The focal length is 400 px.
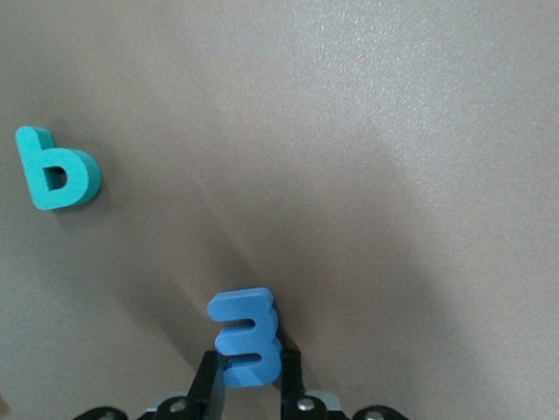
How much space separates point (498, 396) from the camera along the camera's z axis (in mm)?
147

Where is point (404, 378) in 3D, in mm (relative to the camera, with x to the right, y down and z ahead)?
(47, 64, 150)

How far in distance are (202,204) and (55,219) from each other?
0.062 meters

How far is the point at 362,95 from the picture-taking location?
5.45 inches

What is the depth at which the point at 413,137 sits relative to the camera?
13.8 centimetres

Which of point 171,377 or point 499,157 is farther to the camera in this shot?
point 171,377

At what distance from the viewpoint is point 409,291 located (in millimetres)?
146

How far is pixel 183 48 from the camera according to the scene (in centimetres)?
14.4

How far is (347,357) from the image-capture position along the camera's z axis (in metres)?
0.152

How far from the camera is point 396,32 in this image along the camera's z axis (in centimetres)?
13.4

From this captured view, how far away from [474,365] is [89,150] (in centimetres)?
16.6

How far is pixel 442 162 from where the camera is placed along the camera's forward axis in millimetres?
138

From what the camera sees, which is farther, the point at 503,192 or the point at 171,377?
the point at 171,377

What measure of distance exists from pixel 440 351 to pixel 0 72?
19.7 centimetres

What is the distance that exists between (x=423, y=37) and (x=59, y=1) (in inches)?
5.10

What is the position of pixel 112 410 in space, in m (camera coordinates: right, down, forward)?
(-0.047, 0.057, 0.111)

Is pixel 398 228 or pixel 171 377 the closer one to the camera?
pixel 398 228

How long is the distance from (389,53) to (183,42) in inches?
2.81

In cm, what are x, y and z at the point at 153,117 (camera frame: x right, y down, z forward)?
(-4.7, -3.4, 14.9)

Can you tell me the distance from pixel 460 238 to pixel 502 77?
0.055 metres

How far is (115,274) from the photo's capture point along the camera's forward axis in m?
0.160
